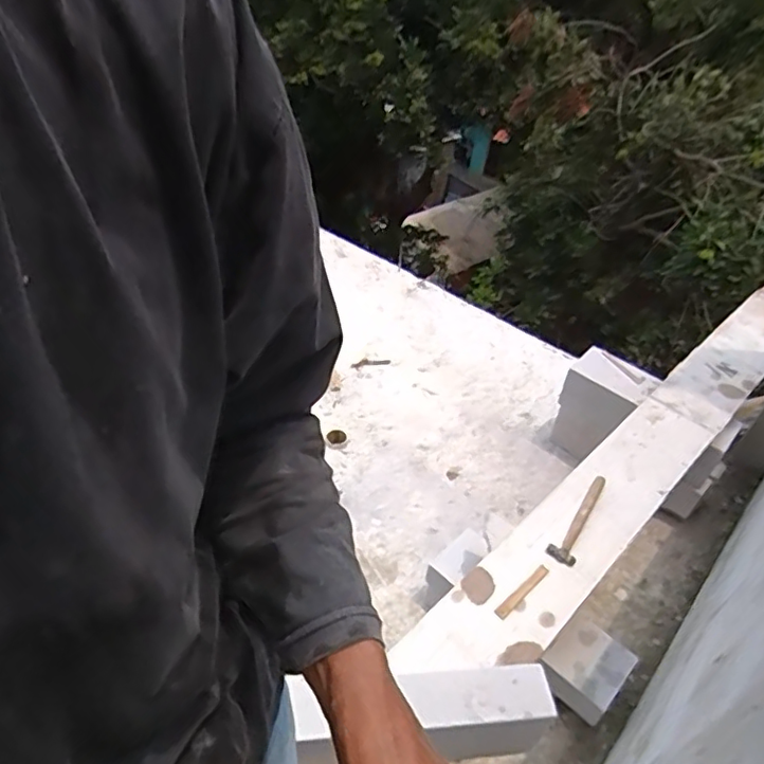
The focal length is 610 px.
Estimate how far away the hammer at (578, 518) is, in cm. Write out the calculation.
Edge pixels: (597, 476), (563, 565)
True size across the view: about 26.5 cm
Size in the image = sqrt((597 - 563)^2 + (565 - 476)^2) = 95 px
Distance from the camera = focal length * true size / size in the image = 610 * 26.5 / 95 = 170.2 cm
